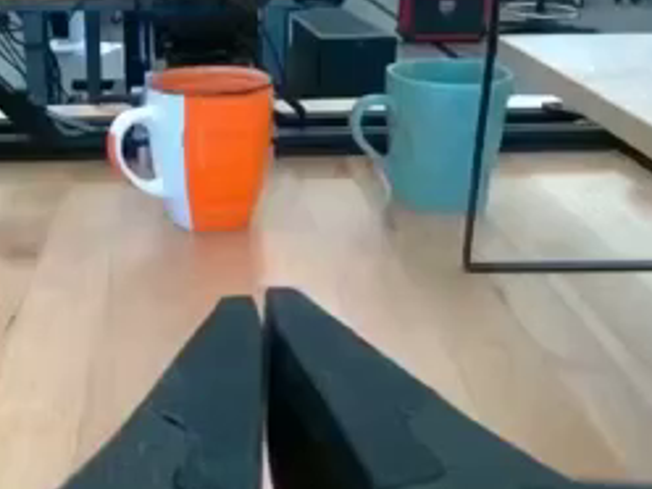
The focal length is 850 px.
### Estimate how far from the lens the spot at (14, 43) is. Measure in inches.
~92.9 inches

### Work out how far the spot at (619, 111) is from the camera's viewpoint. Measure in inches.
~14.8 inches

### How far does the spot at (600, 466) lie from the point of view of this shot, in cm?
~40.2 centimetres

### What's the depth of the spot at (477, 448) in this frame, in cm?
~7.4 centimetres

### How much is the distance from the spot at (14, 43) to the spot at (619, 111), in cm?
~229.5 centimetres

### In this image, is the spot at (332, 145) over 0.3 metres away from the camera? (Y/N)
Y

